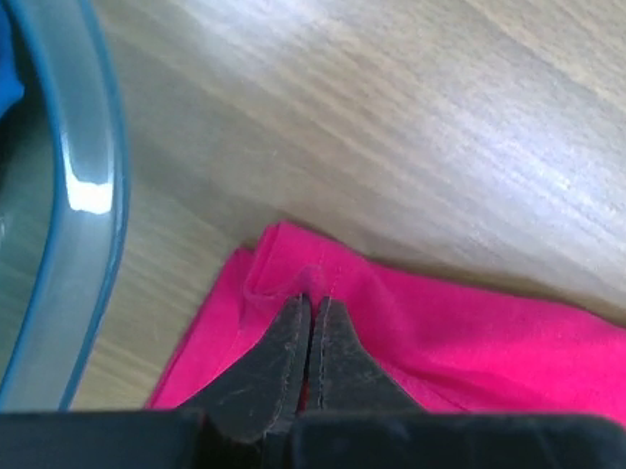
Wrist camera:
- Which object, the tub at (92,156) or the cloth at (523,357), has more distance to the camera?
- The cloth.
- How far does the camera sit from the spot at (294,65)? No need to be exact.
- 0.18 m.
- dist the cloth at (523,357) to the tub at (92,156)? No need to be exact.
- 0.16 m.
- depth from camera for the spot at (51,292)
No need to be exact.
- 0.12 m.
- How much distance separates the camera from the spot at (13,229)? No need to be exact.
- 0.19 m.
